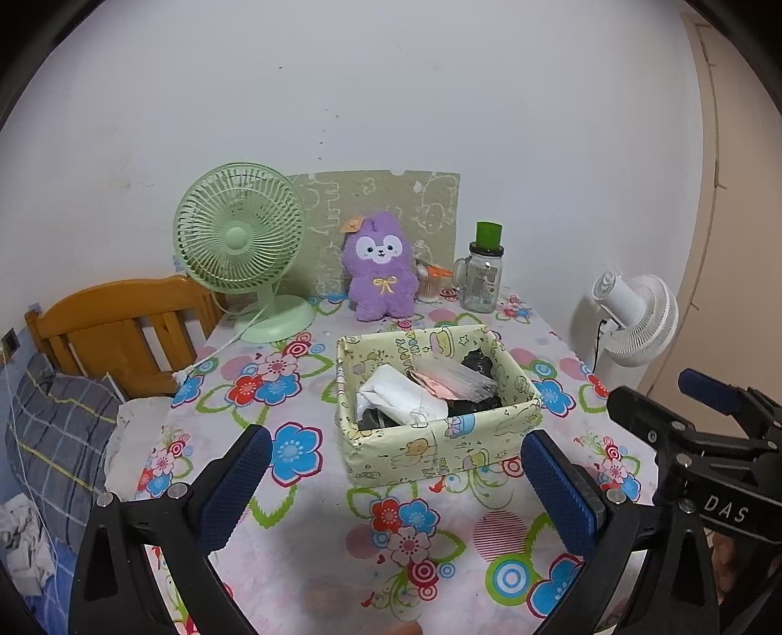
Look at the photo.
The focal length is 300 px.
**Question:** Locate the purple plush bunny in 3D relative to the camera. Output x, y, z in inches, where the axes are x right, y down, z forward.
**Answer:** (-1.4, -6.5, 21.9)

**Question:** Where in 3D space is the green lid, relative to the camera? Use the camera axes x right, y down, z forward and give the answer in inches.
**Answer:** (7.1, -8.3, 21.0)

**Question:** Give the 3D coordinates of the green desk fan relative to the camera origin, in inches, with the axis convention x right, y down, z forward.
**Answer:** (-8.6, -6.8, 14.2)

